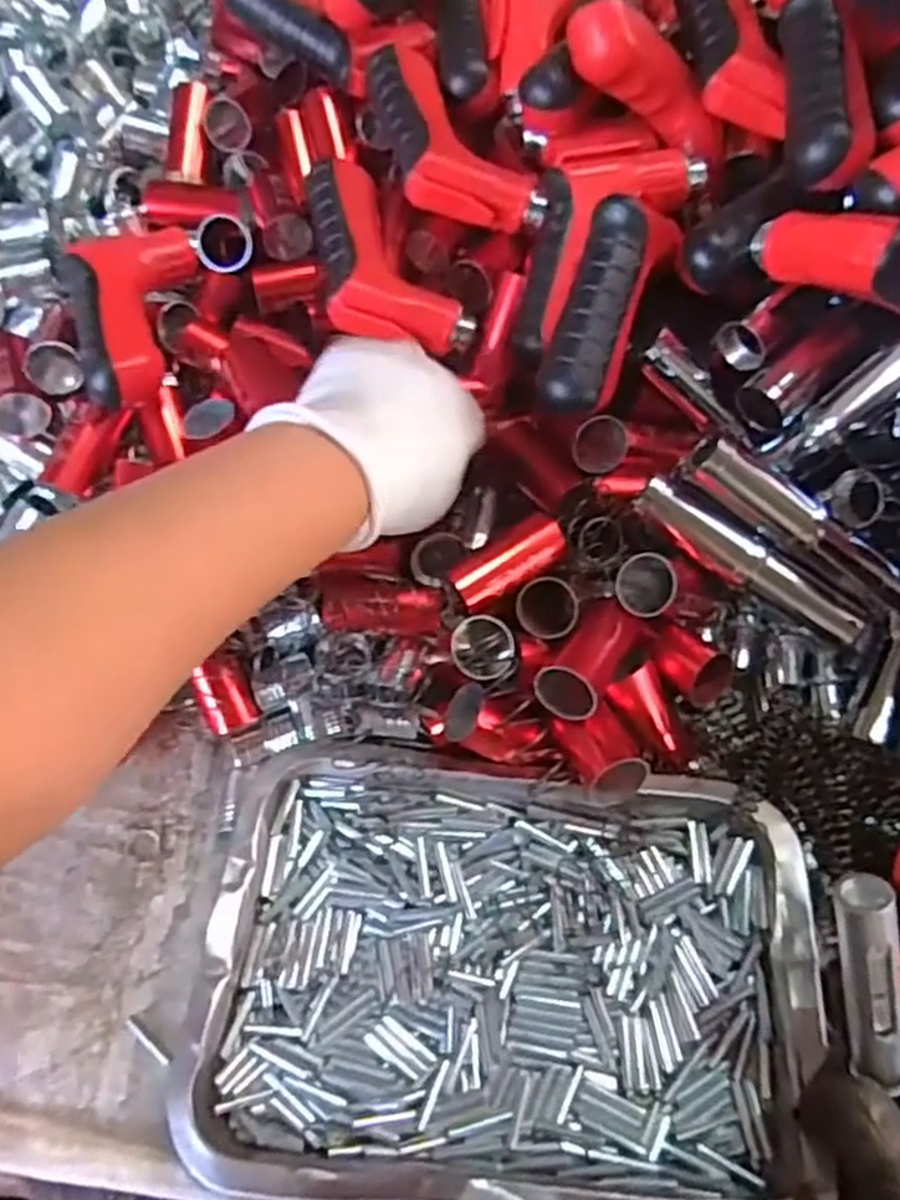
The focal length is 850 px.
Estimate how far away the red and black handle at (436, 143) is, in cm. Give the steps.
Opposite edges: (368, 63), (519, 231)
Actual span ≈ 13.2 cm
Apparent span = √((519 - 368)² + (231 - 63)²) = 226 px
Distance from the camera = focal length × actual span / apparent span = 850 × 13.2 / 226 = 49.6 cm
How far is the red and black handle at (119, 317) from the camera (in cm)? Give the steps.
Opposite edges: (127, 233), (127, 407)
Actual span ≈ 9.8 cm
Apparent span = 407 - 233 = 174 px
Distance from the camera = focal length × actual span / apparent span = 850 × 9.8 / 174 = 47.9 cm
